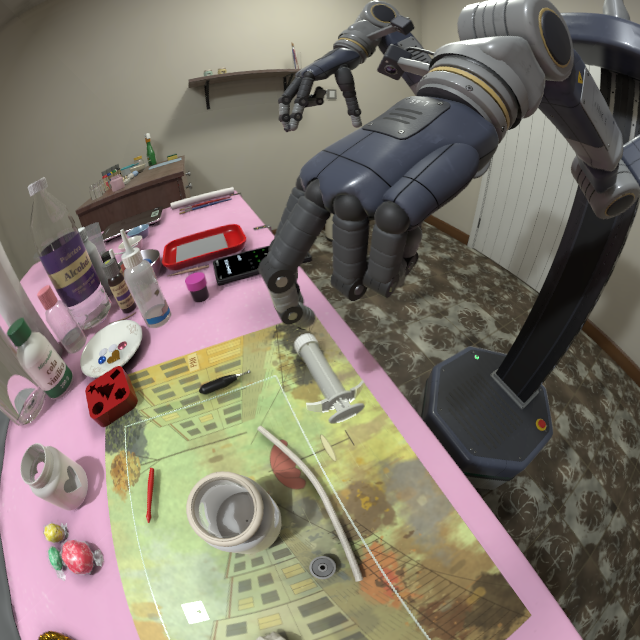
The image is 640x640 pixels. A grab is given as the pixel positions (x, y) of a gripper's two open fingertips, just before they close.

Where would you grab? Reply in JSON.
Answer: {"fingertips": [[42, 509], [65, 444]]}

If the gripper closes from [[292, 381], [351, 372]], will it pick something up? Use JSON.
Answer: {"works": true}

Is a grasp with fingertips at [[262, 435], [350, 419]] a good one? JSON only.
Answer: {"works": false, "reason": "finger_hits_object"}

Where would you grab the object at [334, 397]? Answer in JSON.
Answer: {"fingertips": [[301, 384], [345, 376]]}

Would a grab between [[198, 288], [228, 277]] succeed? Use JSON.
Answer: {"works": false, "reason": "finger_hits_object"}

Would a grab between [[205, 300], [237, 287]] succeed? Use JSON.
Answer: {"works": false, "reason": "finger_hits_object"}

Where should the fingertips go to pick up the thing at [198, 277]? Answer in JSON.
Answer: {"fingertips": [[184, 299], [215, 287]]}

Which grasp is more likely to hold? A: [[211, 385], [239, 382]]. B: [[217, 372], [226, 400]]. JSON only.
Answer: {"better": "B", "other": "too_narrow"}

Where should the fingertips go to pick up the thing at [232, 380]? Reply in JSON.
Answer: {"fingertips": [[221, 373], [228, 396]]}

